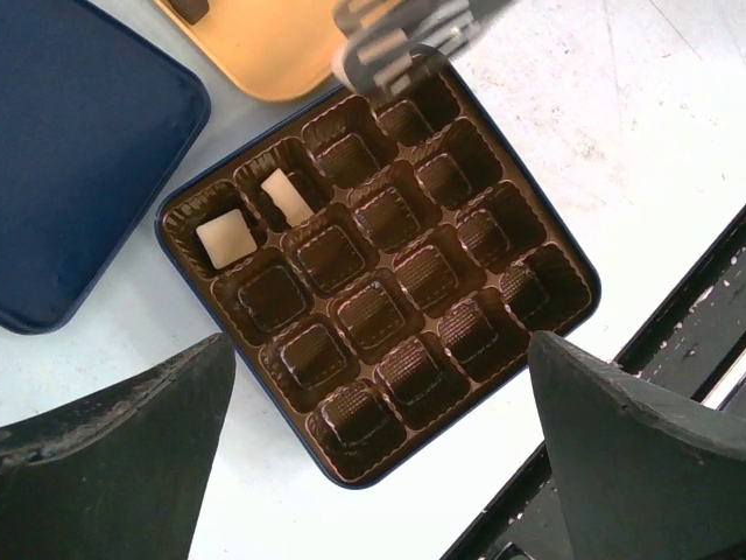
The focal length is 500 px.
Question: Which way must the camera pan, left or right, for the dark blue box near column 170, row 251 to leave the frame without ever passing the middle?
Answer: right

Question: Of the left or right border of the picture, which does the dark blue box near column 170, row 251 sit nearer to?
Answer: left

